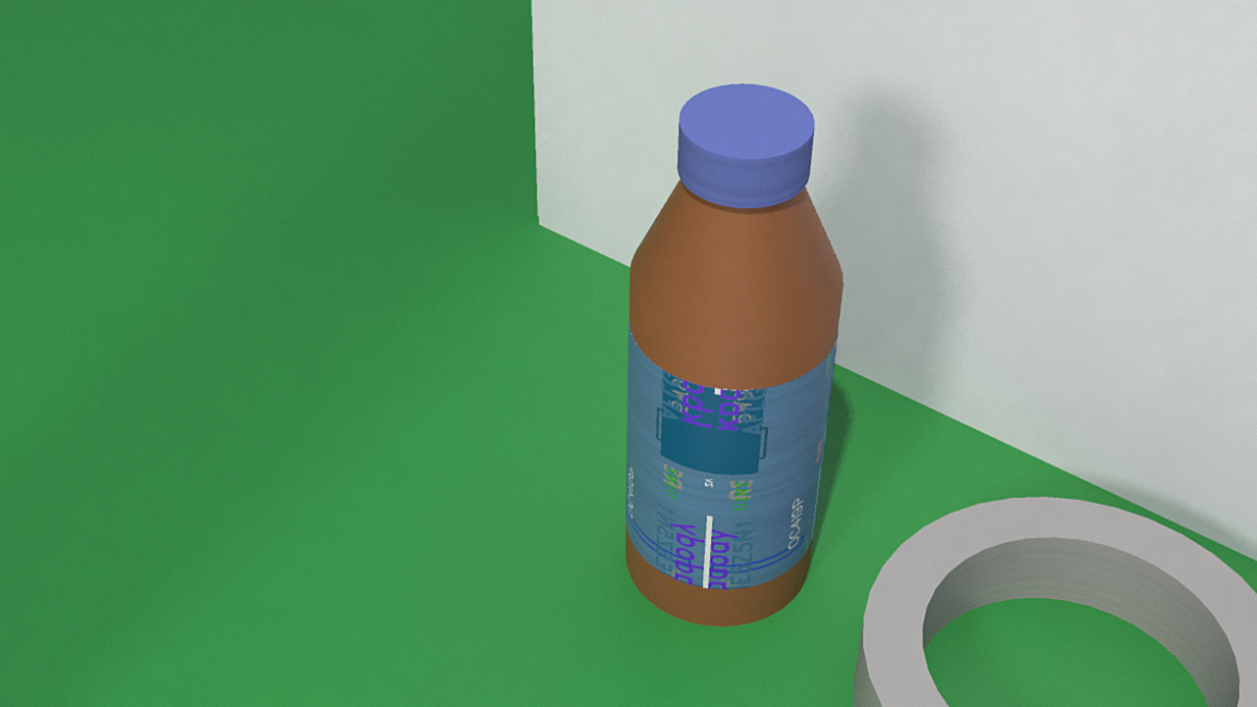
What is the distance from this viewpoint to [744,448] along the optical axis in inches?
16.07

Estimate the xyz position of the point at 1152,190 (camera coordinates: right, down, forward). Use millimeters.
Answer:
(131, -41, 428)

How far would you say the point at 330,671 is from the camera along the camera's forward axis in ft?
1.44

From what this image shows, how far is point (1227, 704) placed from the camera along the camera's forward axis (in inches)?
16.50

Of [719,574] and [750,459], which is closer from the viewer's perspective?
[750,459]

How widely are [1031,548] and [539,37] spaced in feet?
0.72

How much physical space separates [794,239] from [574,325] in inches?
6.69

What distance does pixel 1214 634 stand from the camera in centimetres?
42.6

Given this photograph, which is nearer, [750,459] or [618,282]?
[750,459]

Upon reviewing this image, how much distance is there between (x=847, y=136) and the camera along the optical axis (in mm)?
479

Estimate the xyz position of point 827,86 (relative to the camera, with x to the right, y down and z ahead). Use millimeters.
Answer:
(55, -74, 474)

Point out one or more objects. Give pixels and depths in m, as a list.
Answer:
- bottle (731,364): 0.391 m

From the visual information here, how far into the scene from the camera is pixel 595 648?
44.6 cm

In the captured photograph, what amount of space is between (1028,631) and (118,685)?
23.7cm

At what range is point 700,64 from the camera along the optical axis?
49.8 centimetres

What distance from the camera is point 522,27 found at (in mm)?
682

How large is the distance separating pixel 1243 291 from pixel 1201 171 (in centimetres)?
3.4

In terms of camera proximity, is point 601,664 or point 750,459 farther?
point 601,664
